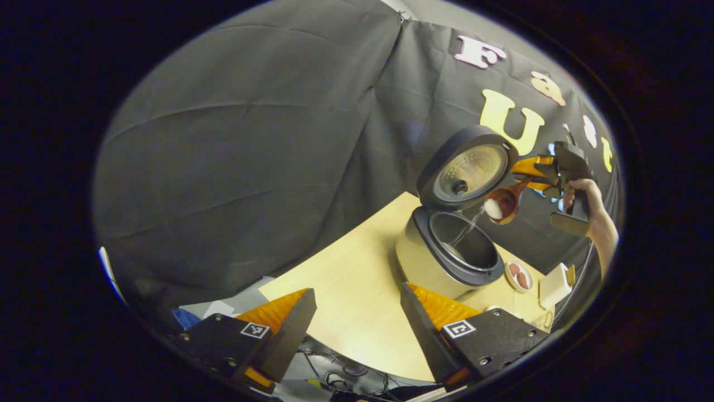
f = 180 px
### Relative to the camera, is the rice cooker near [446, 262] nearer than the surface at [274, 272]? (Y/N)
Y

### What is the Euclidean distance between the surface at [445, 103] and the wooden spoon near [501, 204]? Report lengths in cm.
Estimated: 70.2 cm.

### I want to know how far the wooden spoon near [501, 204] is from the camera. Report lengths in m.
Looks like 0.315 m.

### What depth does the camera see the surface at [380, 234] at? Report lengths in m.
0.610 m from the camera.

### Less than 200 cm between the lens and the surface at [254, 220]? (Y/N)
Y

